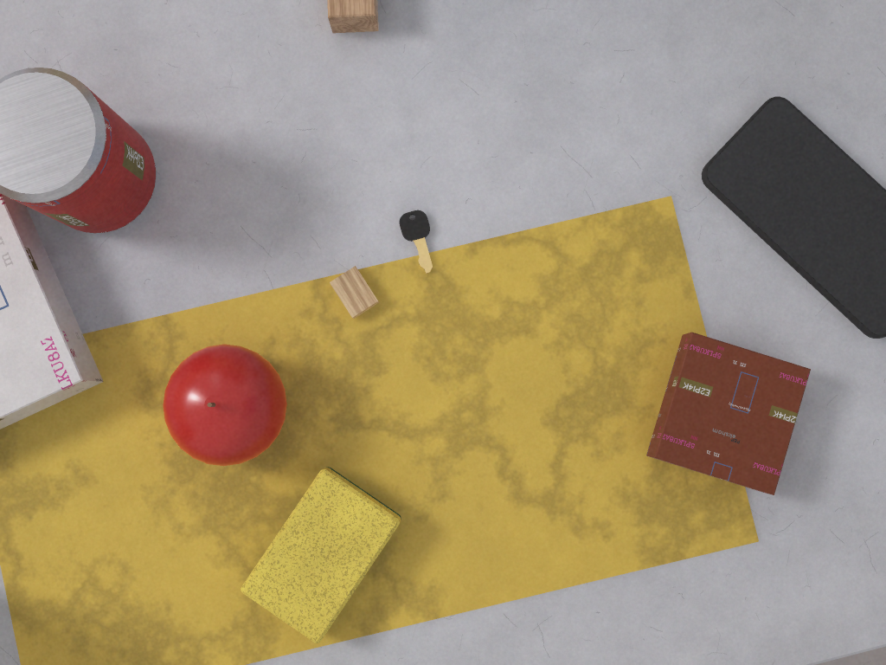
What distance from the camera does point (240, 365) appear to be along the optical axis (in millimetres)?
617

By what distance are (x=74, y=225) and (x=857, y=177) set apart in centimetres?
48.5

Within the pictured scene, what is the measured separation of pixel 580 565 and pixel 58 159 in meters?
0.39

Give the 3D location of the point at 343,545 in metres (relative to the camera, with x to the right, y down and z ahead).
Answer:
(-0.060, 0.127, 0.640)

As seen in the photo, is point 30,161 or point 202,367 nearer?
point 30,161

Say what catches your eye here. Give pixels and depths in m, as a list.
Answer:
- box [728,412]: 0.645 m
- sponge [321,554]: 0.640 m

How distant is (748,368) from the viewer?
64.7 cm

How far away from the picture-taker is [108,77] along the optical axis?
0.69 metres

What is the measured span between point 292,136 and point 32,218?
17.3 cm

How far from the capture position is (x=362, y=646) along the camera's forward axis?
664mm

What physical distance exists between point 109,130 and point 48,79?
0.04 meters

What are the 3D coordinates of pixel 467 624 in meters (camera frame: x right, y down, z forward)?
(0.015, 0.181, 0.665)

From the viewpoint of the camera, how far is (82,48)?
2.263 feet

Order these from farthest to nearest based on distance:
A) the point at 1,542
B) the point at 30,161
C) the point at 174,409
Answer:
the point at 1,542, the point at 174,409, the point at 30,161

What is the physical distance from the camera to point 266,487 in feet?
2.20

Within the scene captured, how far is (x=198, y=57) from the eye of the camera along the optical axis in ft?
2.26

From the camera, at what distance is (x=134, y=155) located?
63.3 cm

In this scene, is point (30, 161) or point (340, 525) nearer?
point (30, 161)
